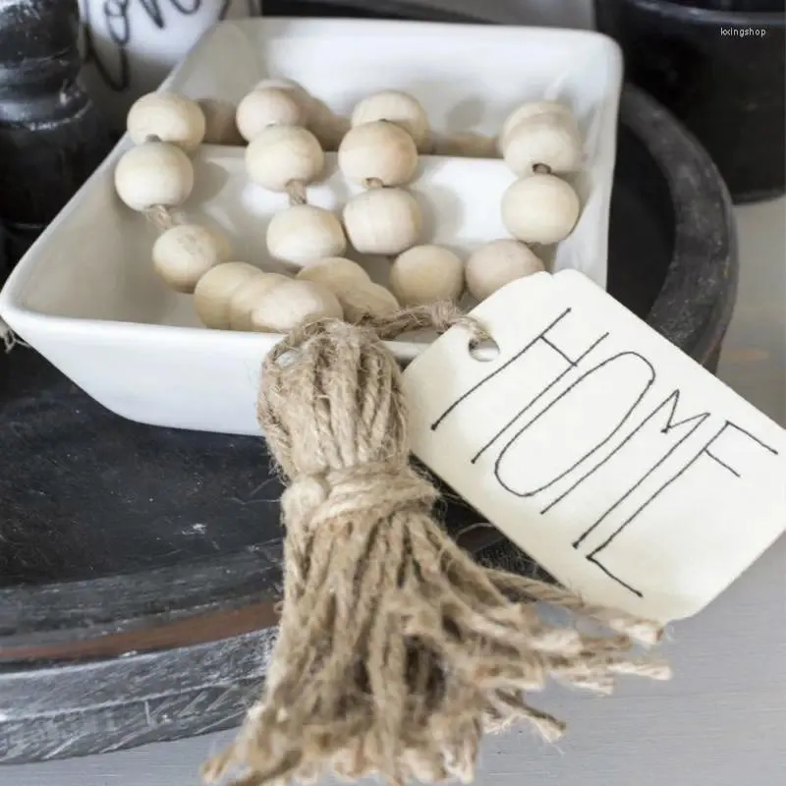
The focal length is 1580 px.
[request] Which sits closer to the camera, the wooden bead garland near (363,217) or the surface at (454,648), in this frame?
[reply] The surface at (454,648).
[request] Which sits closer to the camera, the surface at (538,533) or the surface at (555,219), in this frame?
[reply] The surface at (538,533).
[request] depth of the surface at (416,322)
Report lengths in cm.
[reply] 35.8 cm.
